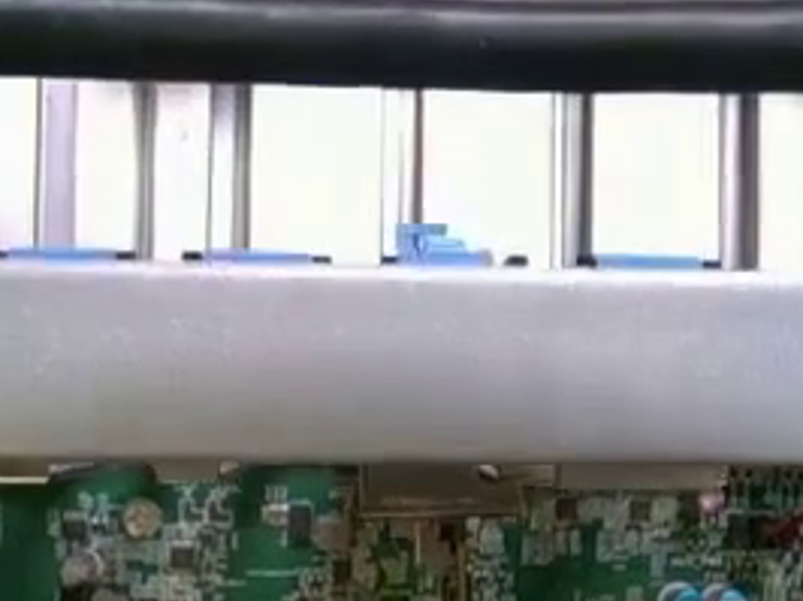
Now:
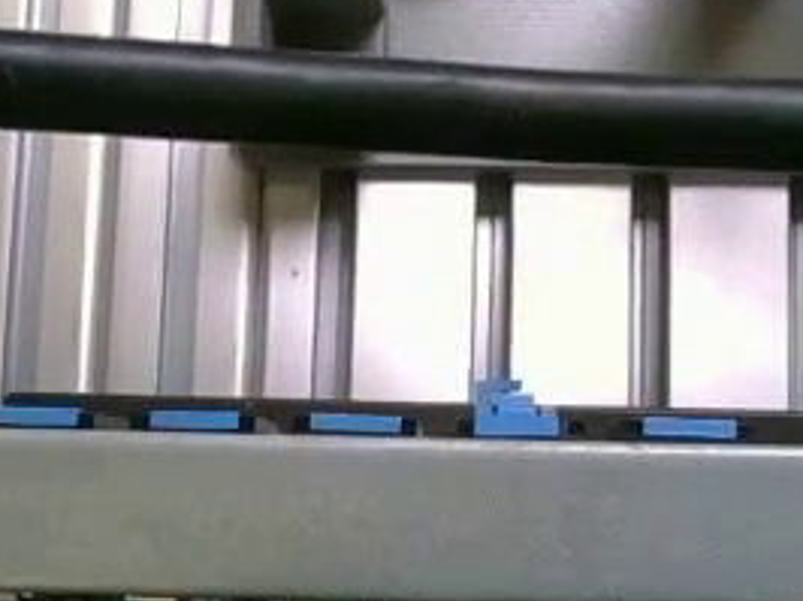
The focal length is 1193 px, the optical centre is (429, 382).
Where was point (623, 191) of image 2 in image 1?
hidden
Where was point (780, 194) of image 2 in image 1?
hidden
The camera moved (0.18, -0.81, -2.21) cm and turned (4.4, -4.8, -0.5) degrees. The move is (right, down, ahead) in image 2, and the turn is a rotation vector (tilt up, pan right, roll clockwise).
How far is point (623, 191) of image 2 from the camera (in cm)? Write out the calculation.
In image 1: hidden, so can't triangulate
Depth by eye ≈ 29.9 cm
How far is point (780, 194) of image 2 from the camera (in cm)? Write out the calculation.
In image 1: hidden, so can't triangulate
Depth by eye ≈ 29.9 cm
